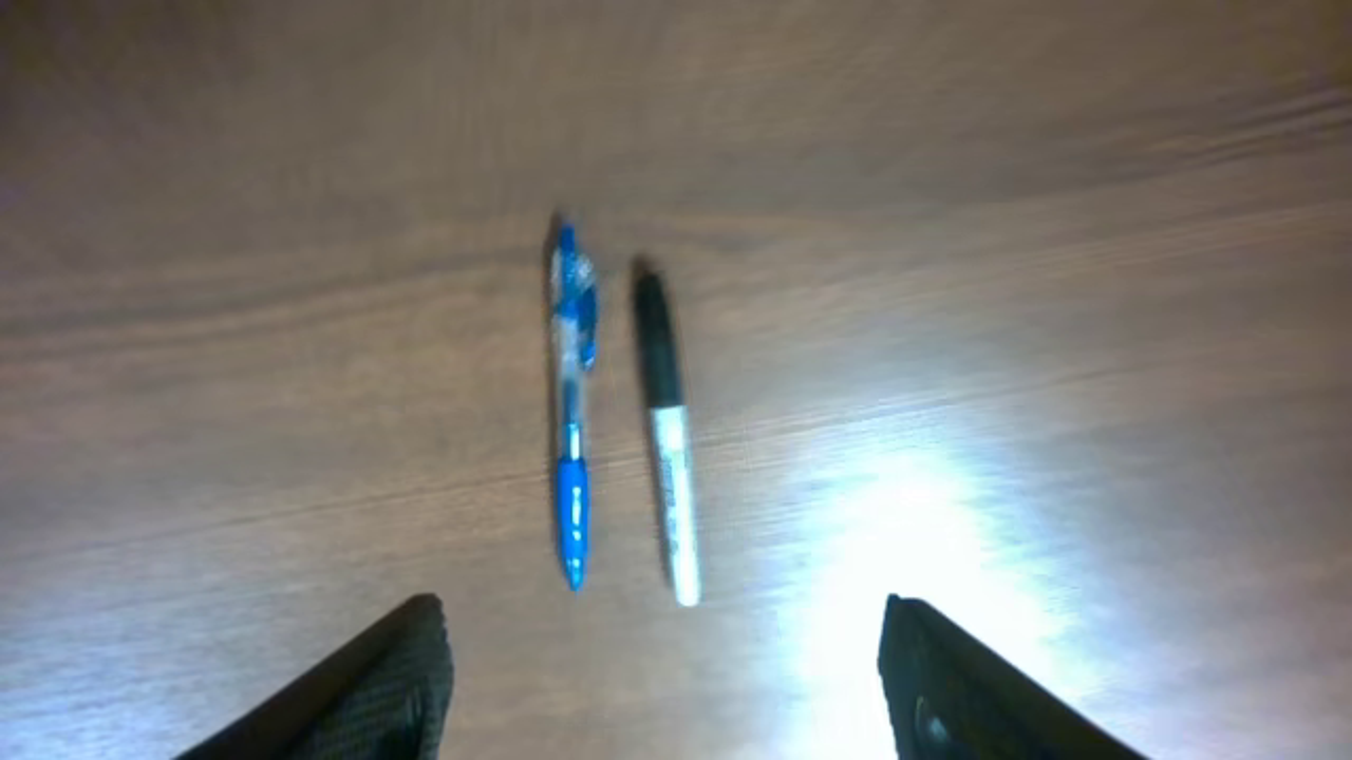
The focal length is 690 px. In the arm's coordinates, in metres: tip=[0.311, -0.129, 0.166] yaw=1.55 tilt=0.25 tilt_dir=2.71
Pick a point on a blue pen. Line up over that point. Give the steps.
Blue pen: at (571, 267)
Going straight down, the gripper lands at: (626, 376)
Gap right in the image ≈ -0.020 m
Gap up in the image ≈ 0.043 m
Image right, in the arm's axes = (cos(yaw), sin(yaw)) = (cos(1.55), sin(1.55)) = (0.021, 1.000)
Image up, in the arm's axes = (-sin(yaw), cos(yaw)) = (-1.000, 0.021)
Move = gap right · image right + gap up · image up = -0.020 · (0.021, 1.000) + 0.043 · (-1.000, 0.021) = (-0.043, -0.019) m
New position = tip + move = (0.311, -0.129) + (-0.043, -0.019) = (0.268, -0.148) m
Distance to move = √((-0.043)² + (-0.019)²) = 0.047 m
Lined up to begin with (within 0.02 m)? 0.047 ≥ 0.02, so no
